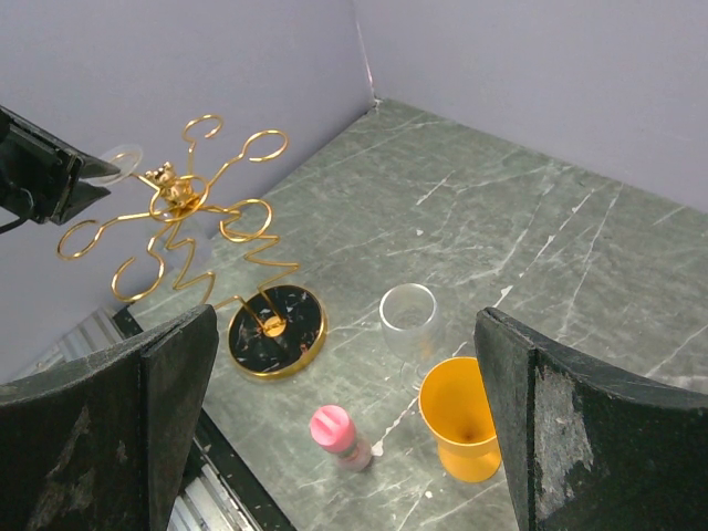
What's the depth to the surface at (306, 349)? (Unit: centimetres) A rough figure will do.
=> Approx. 63 centimetres
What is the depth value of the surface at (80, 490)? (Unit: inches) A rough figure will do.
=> Approx. 3 inches
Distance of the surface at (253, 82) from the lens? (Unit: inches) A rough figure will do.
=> Approx. 31 inches
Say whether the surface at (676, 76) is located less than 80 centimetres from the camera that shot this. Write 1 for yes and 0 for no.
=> 1
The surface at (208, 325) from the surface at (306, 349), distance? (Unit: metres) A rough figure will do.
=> Approx. 0.50 metres
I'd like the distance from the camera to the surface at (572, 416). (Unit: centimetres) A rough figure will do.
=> Approx. 8 centimetres
